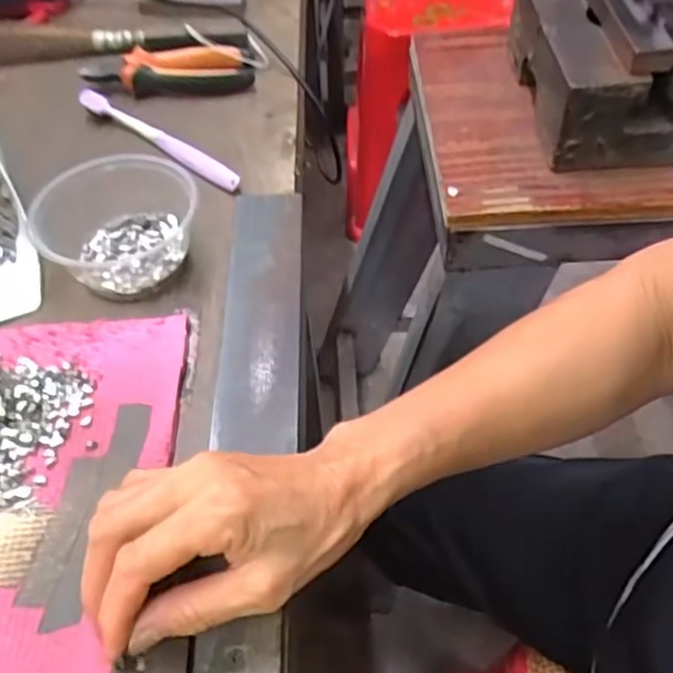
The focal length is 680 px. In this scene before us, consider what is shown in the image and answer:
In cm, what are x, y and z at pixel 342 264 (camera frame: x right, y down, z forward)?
(1.3, -15.3, 146.3)

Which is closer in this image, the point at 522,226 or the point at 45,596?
the point at 45,596

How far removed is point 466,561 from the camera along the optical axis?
0.585 metres

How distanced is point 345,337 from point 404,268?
181mm

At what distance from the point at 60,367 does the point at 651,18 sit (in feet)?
1.745

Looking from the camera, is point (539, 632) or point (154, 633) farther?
point (539, 632)

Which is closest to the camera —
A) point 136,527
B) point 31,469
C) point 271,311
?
point 136,527

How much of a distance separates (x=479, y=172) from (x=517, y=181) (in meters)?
0.033

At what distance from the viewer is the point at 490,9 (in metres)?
1.202

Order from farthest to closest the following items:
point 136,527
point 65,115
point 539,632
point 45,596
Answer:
1. point 65,115
2. point 539,632
3. point 45,596
4. point 136,527

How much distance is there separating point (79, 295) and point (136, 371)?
9.1 cm

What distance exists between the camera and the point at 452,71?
0.693m

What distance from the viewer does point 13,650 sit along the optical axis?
31.3cm

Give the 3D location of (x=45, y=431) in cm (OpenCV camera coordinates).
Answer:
(-16.2, 5.3, 38.0)

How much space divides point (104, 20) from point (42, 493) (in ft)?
1.894

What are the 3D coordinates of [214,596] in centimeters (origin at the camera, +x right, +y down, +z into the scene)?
(-5.1, 10.9, 28.6)

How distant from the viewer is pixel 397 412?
34.9cm

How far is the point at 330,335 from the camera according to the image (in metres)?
1.182

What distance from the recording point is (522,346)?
37.0 centimetres

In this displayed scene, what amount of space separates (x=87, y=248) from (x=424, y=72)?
15.40 inches

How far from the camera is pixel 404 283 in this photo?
1.012 m

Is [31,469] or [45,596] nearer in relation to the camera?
[45,596]

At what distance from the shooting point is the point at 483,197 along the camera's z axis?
0.561 m
